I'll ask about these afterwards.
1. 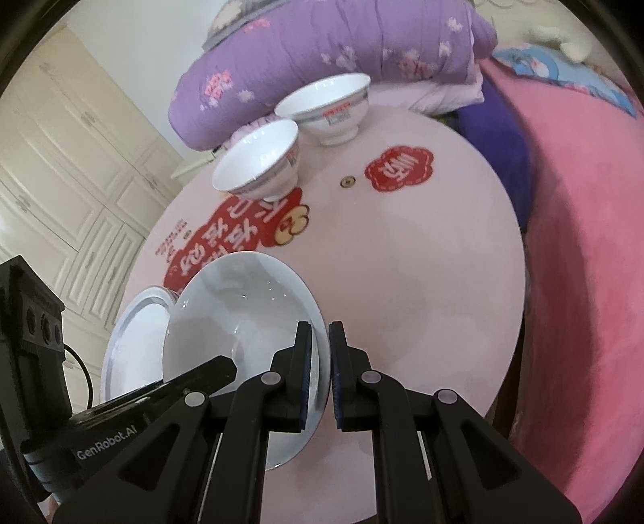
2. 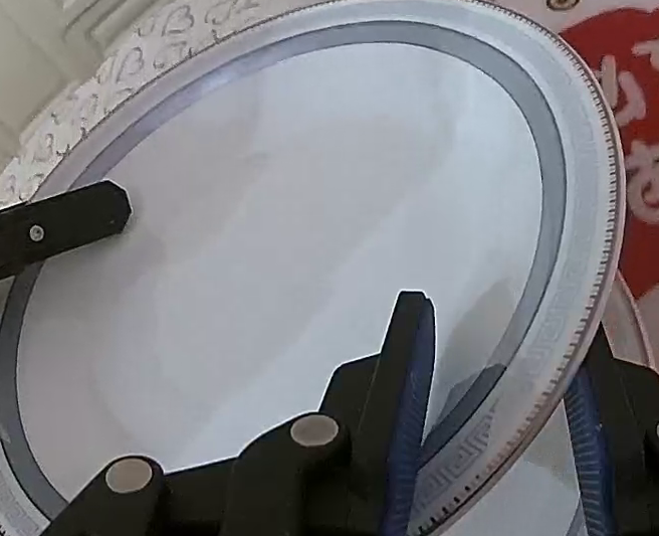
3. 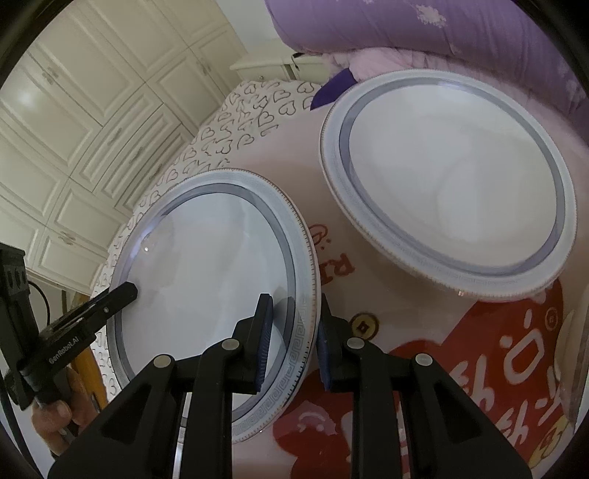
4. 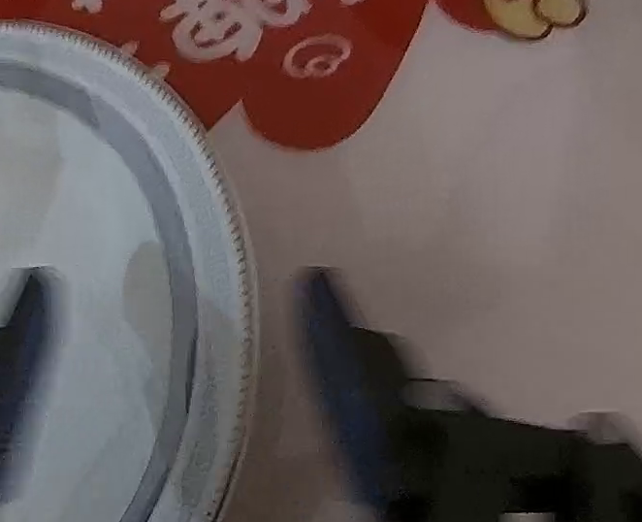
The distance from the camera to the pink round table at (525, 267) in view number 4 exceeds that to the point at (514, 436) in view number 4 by 7.6 cm.
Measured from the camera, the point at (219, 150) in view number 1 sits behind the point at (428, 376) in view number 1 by 109.6 cm.
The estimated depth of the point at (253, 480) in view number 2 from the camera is 7.7 cm.
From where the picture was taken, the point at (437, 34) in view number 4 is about 18.1 cm away.
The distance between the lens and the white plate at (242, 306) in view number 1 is 15.2 cm.
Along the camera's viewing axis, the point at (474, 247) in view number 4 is 15.3 cm out.
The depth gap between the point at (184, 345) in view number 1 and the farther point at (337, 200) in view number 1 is 9.9 cm.
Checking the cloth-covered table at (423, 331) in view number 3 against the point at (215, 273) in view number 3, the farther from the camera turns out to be the point at (215, 273) in view number 3.
